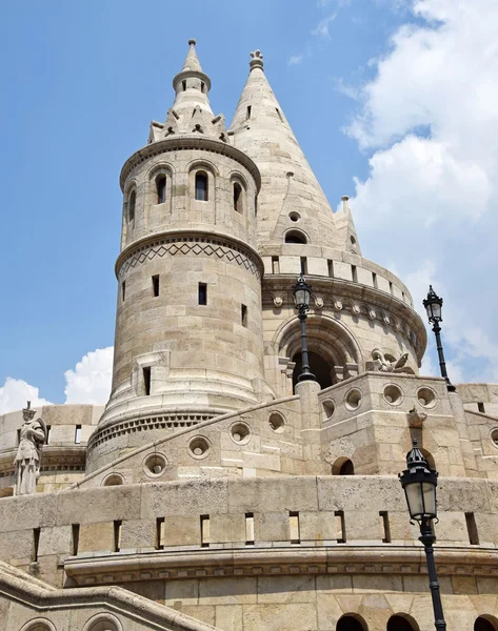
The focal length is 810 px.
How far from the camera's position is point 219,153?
72.5ft

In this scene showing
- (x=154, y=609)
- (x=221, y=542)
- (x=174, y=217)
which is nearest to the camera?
(x=154, y=609)

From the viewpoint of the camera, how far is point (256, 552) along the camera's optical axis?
1159cm

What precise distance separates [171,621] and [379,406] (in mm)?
7374

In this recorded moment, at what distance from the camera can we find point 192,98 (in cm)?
2483

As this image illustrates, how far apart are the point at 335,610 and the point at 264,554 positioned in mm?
1225

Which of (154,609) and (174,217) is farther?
(174,217)

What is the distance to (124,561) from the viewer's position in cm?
1177

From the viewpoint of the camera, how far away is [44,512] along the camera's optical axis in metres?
12.4

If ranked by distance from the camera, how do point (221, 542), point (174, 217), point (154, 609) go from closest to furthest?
point (154, 609), point (221, 542), point (174, 217)

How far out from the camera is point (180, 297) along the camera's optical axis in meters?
19.8

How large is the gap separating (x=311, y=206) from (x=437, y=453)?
14536mm

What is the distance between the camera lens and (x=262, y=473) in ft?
52.6

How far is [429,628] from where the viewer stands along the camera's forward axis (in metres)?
11.3

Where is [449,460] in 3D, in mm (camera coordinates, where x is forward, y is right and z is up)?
(15492, 3805, -2754)

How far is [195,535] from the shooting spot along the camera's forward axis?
39.0 ft

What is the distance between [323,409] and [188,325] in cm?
422

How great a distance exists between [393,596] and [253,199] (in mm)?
13662

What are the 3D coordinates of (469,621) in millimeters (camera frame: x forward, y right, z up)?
(11516, 3111, -4324)

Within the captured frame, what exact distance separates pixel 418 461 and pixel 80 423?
618 inches

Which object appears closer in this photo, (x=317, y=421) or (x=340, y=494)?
(x=340, y=494)

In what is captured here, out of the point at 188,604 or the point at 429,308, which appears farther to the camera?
the point at 429,308

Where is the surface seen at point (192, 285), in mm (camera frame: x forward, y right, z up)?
(19969, -1394, 736)
